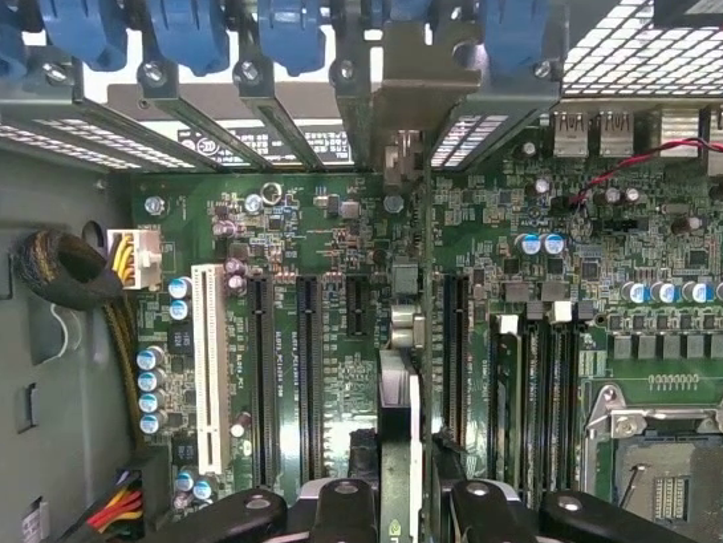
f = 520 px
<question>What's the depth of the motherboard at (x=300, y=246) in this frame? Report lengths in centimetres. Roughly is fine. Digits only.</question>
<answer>22</answer>
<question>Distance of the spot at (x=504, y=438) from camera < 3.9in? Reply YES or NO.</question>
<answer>NO</answer>
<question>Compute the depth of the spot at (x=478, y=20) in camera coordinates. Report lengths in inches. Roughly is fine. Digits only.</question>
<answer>4</answer>
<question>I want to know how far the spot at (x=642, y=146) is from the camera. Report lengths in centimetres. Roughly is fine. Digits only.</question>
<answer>20</answer>
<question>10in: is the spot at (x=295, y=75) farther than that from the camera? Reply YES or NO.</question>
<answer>NO</answer>
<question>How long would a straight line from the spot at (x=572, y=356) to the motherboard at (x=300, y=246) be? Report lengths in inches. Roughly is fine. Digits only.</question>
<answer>5</answer>
